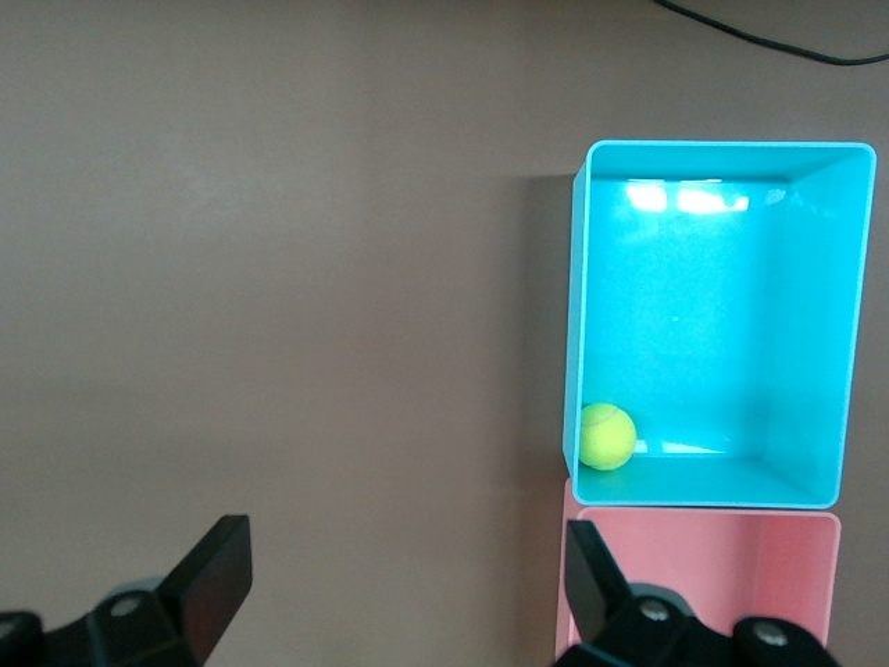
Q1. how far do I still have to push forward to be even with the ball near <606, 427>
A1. 356 millimetres

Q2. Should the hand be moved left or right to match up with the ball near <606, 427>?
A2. right

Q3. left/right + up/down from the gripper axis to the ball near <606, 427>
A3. 170 millimetres to the right, then 72 millimetres down

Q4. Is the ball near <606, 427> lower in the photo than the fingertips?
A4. no

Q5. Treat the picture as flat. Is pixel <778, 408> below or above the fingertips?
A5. above

